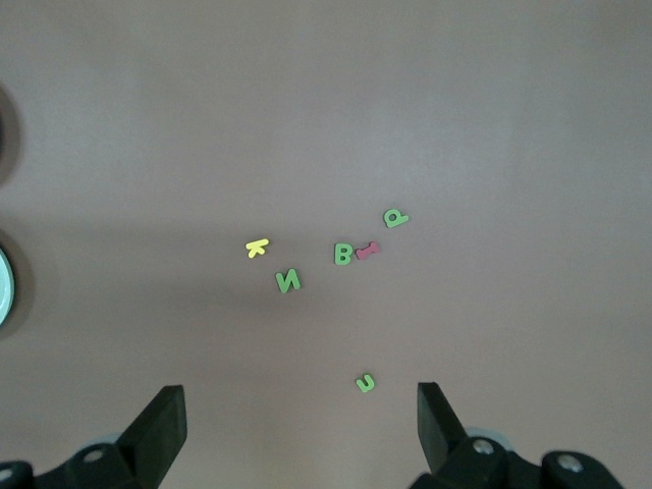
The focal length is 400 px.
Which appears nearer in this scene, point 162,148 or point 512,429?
point 162,148

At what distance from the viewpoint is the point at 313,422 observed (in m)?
0.624

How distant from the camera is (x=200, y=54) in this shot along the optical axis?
0.552 metres

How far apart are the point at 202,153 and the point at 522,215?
0.474 metres

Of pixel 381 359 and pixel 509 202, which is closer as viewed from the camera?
pixel 509 202

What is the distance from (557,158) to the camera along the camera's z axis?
56.0 centimetres

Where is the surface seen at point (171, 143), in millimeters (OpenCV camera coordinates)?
(-227, -150, 570)

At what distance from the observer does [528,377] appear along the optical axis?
1.985 ft

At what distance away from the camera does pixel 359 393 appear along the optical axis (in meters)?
0.615

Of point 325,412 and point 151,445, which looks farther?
point 325,412

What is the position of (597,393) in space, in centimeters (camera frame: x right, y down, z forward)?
(41.8, 22.9, 60.6)

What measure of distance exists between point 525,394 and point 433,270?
9.75 inches

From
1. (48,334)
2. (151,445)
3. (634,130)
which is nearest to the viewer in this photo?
(151,445)

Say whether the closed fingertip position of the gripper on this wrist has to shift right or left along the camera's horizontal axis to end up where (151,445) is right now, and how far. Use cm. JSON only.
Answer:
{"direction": "left", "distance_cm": 4.5}

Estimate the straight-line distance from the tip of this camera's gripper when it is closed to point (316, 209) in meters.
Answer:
0.429

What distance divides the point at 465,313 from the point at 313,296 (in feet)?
0.756

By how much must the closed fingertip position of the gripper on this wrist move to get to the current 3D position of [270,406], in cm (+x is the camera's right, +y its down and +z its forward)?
(-8.0, 19.5, 45.9)

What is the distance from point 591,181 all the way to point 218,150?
21.25 inches

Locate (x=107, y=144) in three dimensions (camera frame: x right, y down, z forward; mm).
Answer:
(-323, -149, 572)

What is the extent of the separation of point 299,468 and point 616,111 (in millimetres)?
718

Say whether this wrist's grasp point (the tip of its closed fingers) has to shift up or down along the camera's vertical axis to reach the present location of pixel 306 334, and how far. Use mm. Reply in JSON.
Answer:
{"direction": "down", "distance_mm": 76}

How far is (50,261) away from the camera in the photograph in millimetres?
597

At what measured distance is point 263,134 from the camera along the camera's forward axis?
1.854 ft

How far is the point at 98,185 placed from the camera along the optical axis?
0.580m

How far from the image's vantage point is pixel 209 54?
55.2cm

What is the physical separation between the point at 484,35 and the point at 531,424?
587 mm

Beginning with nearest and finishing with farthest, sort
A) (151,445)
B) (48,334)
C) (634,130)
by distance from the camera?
(151,445) < (634,130) < (48,334)
